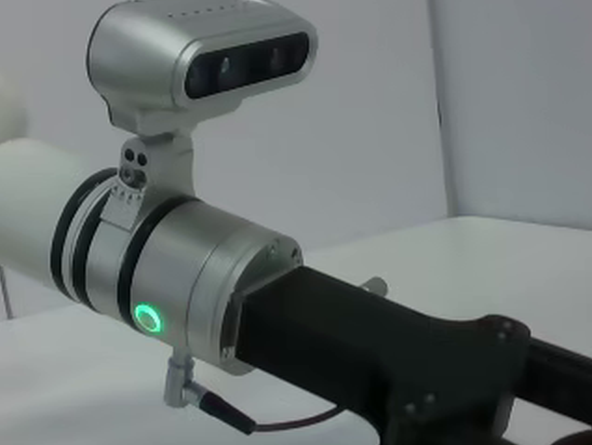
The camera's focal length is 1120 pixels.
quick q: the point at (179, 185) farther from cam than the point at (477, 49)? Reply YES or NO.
NO.

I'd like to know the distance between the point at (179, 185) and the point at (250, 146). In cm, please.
The distance of the point at (179, 185) from the point at (250, 146) is about 48.5 cm.

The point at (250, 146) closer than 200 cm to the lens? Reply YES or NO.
YES.

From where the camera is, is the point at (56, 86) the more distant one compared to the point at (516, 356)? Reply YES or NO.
YES.

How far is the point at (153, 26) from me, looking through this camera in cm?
The estimated depth of the point at (153, 26) from the camera is 39.1 cm.

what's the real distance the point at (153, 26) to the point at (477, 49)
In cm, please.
Measured in 3D, the distance from the point at (153, 26) to the point at (477, 49) is 60.3 cm.

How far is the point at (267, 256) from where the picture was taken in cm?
The distance between the camera and the point at (267, 256) comes out to 42.0 cm.

